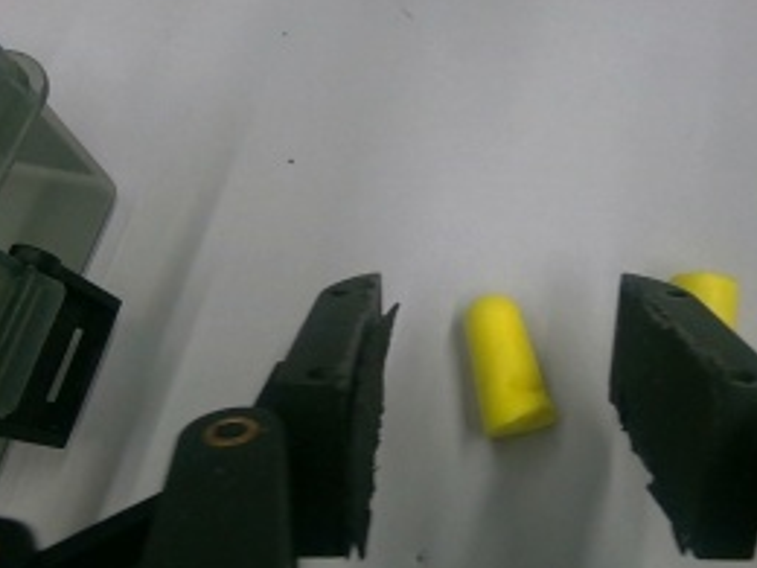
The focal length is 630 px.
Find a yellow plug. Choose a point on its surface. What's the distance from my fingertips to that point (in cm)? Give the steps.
Where the fingertips would meet: pixel (499, 327), depth ≈ 11.4 cm
Yellow plug: pixel (513, 365), depth ≈ 10.8 cm
Forward = object depth - fingertip depth = 10.8 - 11.4 = -0.6 cm
Right of the fingertips ≈ 0.2 cm
Down from the fingertips ≈ 0.6 cm
Total distance = √(forward² + right² + down²) = √((-0.6)² + 0.2² + 0.6²) = 0.9 cm
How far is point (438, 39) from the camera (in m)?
0.145
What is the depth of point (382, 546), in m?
0.107
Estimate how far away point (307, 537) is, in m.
0.072
